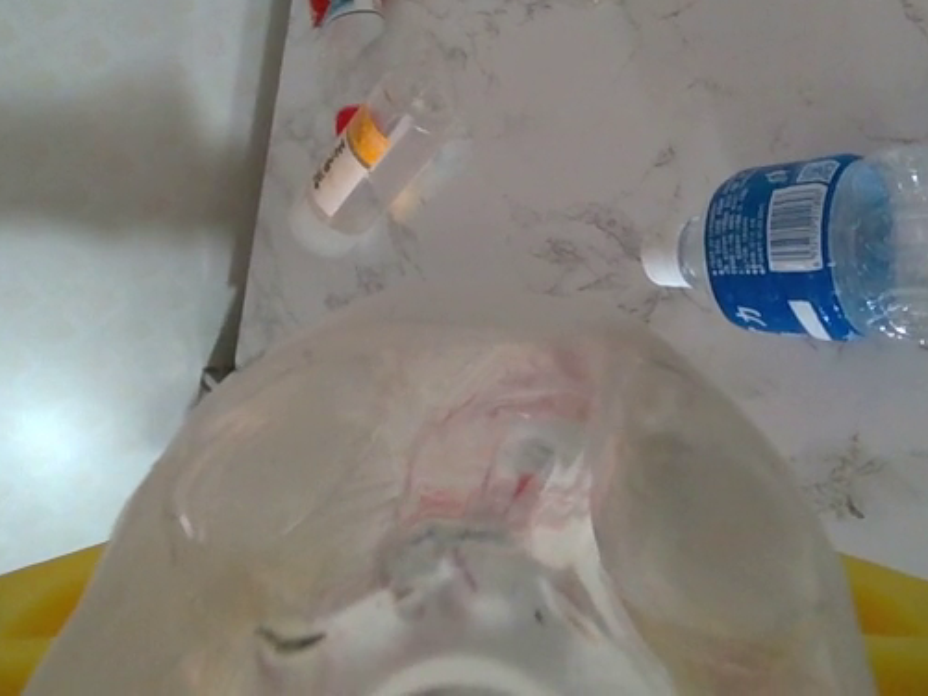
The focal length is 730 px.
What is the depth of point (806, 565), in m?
0.07
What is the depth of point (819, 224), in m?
0.24
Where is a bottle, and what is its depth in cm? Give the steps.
Position in the image: (923, 243)
Edges: (850, 156), (850, 337)
Span in pixels = 337 - 156 = 181 px
Physical span: about 6.2 cm
Depth = focal length * physical span / span in pixels = 730 * 6.2 / 181 = 25.0 cm
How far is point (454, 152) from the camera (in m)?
0.49
